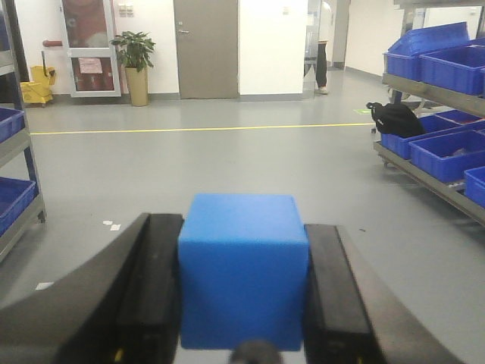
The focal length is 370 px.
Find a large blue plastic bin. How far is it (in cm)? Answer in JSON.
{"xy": [16, 191], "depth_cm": 197.4}
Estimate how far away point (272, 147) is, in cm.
333.4
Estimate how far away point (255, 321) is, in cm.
9.8
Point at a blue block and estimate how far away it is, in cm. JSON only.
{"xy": [243, 243], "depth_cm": 9.2}
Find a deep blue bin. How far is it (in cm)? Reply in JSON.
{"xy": [10, 117], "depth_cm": 180.2}
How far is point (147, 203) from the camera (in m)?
2.349
